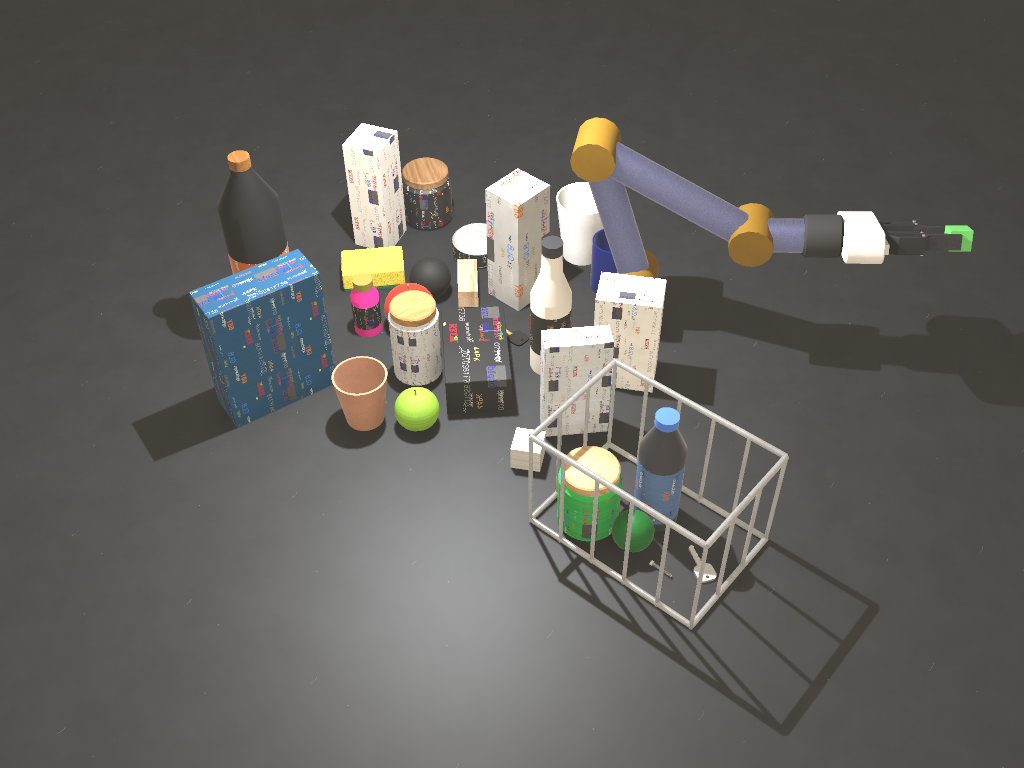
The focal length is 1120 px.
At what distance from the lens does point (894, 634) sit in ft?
4.491

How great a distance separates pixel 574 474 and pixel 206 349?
1.811 ft

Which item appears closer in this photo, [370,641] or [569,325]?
[370,641]

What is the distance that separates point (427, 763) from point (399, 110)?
1366 millimetres

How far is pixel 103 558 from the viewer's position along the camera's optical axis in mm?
1458

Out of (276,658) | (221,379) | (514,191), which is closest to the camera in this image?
(276,658)

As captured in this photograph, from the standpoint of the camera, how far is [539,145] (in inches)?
83.64

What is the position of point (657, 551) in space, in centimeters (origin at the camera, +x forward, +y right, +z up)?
(145.9, 18.9, -21.8)

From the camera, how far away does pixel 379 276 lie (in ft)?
5.945

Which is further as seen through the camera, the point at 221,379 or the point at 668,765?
the point at 221,379

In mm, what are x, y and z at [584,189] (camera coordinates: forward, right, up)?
(1849, 119, 320)

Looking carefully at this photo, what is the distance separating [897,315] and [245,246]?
101.1 centimetres

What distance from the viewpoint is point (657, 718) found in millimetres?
1293

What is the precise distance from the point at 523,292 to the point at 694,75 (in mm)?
801

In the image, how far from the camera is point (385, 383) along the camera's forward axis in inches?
61.72

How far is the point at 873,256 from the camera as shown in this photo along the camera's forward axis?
149.0cm

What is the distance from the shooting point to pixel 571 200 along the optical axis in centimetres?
185.7
